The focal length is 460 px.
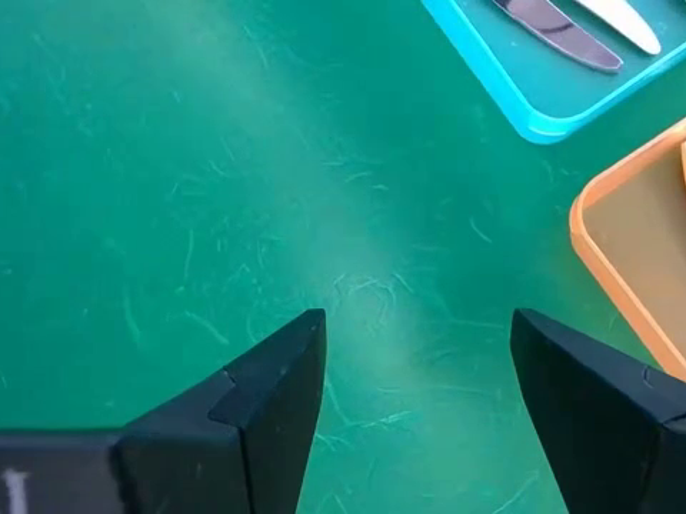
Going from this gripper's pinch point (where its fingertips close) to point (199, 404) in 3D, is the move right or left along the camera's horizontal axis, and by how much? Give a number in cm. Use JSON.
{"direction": "left", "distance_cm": 4.1}

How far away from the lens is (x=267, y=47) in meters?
0.311

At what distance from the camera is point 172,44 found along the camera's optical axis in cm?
33.1

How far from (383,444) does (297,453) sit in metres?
0.207

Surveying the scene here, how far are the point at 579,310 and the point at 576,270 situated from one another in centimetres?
2.3

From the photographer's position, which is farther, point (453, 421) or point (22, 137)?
point (22, 137)

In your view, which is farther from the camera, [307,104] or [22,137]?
[22,137]

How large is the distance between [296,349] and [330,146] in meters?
0.227

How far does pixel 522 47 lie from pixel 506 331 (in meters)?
0.164

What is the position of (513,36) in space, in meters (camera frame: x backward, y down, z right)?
(-0.261, -0.128, 0.099)

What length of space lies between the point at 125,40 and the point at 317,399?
0.339 m

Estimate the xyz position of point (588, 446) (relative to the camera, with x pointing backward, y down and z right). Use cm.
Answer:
(-7.3, 3.1, 4.1)

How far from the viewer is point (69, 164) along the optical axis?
347 millimetres

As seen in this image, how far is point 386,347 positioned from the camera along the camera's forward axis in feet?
0.906

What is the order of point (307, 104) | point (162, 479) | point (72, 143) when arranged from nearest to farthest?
point (162, 479)
point (307, 104)
point (72, 143)

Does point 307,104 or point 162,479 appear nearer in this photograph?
point 162,479

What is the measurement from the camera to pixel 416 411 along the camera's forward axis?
0.268 metres

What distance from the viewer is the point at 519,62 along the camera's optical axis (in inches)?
10.18

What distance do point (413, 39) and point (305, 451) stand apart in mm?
264

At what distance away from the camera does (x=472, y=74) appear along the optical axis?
0.273 m

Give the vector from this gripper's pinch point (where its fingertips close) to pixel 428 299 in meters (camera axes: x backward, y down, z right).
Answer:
(-0.165, 0.006, 0.029)

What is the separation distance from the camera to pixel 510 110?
0.240m

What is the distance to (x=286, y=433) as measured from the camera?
76mm

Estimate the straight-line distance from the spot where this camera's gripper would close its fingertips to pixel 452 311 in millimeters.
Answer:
167

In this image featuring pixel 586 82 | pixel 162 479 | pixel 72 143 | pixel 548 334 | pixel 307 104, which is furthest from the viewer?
pixel 72 143

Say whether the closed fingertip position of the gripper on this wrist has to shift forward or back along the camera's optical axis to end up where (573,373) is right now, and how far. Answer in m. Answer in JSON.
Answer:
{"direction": "back", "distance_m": 0.031}

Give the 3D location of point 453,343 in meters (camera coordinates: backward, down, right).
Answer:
(-0.266, 0.050, 0.065)
